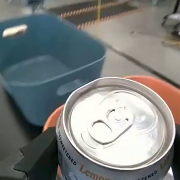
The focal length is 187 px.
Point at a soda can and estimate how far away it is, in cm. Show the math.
Position in the image: (116, 140)
Edges: (58, 141), (173, 141)
Size in pixels = 173 - 58 = 115 px
Actual size ≈ 5.3 cm
Distance from the camera = focal length × actual size / size in pixels = 187 × 5.3 / 115 = 8.6 cm
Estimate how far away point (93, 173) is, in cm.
8.1
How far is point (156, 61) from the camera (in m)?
2.169
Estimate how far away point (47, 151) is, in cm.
8.0
